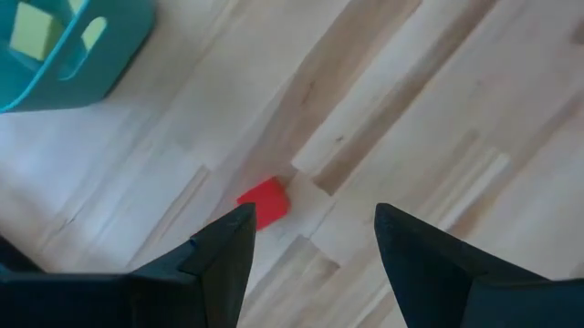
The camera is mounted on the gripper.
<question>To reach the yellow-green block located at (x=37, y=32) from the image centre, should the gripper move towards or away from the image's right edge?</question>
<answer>away from</answer>
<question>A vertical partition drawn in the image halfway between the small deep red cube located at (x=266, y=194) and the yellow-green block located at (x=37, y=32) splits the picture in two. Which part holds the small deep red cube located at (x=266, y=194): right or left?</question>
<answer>right</answer>
